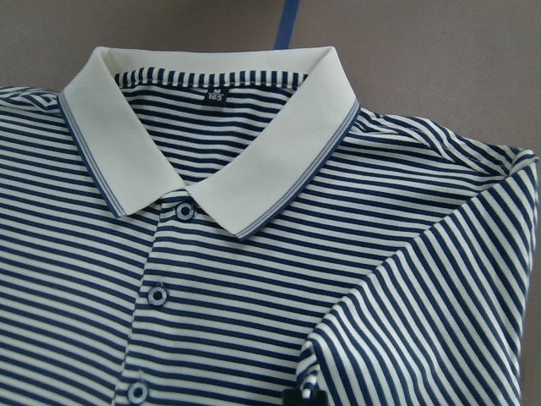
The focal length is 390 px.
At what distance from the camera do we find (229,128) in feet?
0.81

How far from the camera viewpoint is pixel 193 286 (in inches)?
8.53

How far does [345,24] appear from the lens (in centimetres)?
26.8

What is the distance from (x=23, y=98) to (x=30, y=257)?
109 mm

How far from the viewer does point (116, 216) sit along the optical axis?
0.23 meters

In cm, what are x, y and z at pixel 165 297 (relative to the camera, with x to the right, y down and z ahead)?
(-5.8, 5.2, 21.3)

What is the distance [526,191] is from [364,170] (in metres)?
0.09

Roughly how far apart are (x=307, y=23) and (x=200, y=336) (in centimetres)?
21.4

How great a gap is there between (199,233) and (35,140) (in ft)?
0.41

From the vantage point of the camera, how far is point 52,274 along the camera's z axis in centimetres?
22.1

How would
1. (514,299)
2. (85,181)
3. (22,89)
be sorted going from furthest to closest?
(22,89) > (85,181) > (514,299)

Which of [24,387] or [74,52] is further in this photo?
[74,52]

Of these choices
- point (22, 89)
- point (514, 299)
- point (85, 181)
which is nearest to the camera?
point (514, 299)

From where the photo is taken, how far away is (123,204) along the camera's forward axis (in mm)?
230

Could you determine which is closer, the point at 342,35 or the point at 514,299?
the point at 514,299

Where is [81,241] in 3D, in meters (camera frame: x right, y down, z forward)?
(-0.111, 0.023, 0.228)

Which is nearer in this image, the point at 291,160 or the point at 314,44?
the point at 291,160

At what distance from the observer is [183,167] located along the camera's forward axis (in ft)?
0.80

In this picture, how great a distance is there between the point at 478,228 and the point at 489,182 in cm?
3.5

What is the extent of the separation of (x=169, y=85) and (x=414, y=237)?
0.583 ft

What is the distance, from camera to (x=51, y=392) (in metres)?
0.20

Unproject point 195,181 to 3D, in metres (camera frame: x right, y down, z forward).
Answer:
(-0.047, -0.013, 0.240)

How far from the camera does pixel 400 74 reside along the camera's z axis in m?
0.26
